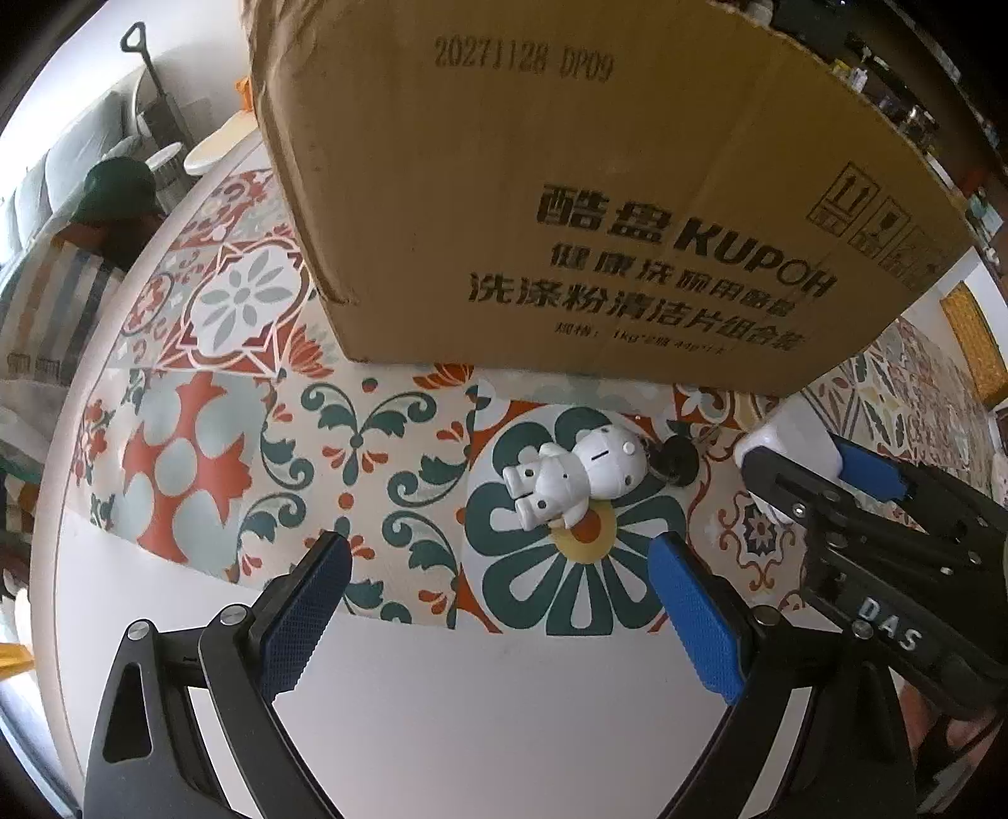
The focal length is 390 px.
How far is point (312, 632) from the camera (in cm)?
7.9
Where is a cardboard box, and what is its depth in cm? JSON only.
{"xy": [656, 191], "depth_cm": 7.3}
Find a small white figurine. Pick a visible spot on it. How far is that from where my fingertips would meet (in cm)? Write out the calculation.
Where the fingertips would meet: pixel (499, 529), depth ≈ 13.1 cm
Small white figurine: pixel (607, 465), depth ≈ 12.4 cm
Ahead = object depth − fingertip depth = 12.4 − 13.1 = -0.7 cm
Right of the fingertips ≈ 3.5 cm
Down from the fingertips ≈ -2.3 cm
Distance = √(ahead² + right² + down²) = √((-0.7)² + 3.5² + (-2.3)²) = 4.2 cm
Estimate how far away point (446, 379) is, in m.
0.159
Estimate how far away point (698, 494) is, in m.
0.151
